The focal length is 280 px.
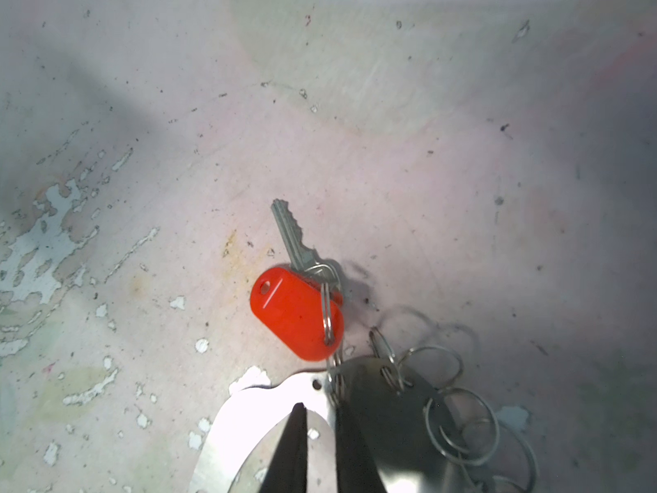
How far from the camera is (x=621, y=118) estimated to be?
0.338 ft

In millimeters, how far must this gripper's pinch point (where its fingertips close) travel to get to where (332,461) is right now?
32

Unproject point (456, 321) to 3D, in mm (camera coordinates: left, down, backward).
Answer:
(-48, 26, -106)

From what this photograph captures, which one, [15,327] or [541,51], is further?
[15,327]

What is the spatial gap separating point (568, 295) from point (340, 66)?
4.83 inches

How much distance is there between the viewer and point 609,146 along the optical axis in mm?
103

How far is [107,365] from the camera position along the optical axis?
137 millimetres

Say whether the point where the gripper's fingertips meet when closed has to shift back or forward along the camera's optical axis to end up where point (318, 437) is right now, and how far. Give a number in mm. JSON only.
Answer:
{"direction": "forward", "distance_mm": 18}

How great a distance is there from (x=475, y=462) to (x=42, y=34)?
317 millimetres

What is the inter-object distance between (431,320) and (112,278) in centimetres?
15.9

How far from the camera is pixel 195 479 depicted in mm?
121

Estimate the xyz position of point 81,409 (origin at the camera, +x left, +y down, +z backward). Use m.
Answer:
(0.132, 0.081, -0.138)

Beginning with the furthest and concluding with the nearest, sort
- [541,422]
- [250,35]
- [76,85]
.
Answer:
[76,85] > [250,35] > [541,422]

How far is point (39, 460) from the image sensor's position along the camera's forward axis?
14.1cm

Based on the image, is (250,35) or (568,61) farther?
(250,35)

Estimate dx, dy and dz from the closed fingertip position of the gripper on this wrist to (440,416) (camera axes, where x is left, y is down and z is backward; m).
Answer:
(-0.045, 0.005, -0.009)

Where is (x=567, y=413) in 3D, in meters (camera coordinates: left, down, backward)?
(-0.081, 0.053, -0.096)

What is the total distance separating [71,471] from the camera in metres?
0.14

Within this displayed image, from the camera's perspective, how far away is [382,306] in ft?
0.37

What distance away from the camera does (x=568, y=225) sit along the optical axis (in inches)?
4.03

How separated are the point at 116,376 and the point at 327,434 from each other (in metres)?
0.11

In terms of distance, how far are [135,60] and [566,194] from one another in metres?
0.22

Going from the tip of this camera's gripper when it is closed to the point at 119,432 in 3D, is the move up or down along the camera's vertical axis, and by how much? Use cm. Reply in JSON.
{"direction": "down", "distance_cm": 3.4}

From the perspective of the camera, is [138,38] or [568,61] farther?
[138,38]

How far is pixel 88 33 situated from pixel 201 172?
0.12m

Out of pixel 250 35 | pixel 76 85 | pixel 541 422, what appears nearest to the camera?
pixel 541 422

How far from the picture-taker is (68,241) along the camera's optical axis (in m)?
0.15
